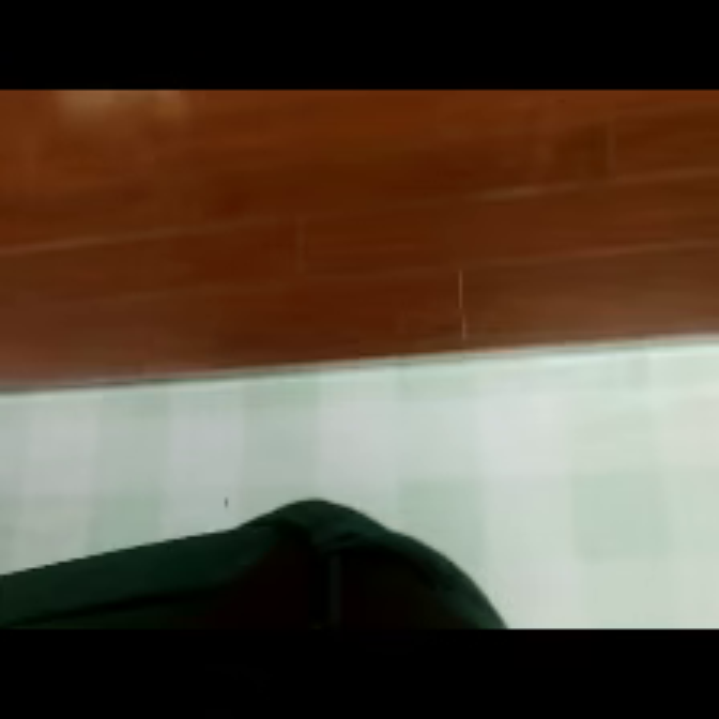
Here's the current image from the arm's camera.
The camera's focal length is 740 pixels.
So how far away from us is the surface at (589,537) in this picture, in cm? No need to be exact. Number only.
33
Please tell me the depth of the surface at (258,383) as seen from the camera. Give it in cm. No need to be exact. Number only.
38
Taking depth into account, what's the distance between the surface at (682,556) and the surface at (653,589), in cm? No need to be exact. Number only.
2
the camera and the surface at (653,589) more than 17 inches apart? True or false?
False
